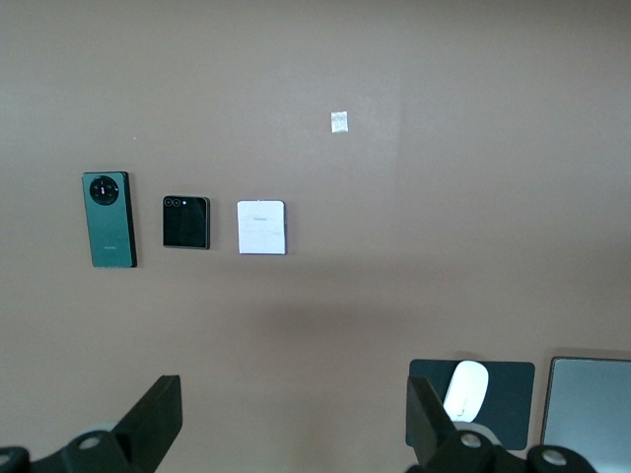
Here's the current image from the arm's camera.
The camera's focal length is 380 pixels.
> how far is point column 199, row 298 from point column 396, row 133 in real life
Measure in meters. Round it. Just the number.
0.42
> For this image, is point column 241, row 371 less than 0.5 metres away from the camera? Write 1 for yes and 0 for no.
0
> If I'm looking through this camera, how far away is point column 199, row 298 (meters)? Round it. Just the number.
0.64
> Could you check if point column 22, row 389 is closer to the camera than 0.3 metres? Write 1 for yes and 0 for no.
0
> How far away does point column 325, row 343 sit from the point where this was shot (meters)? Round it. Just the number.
0.64
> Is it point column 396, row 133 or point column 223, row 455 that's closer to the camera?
point column 396, row 133
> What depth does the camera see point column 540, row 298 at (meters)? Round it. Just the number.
0.62
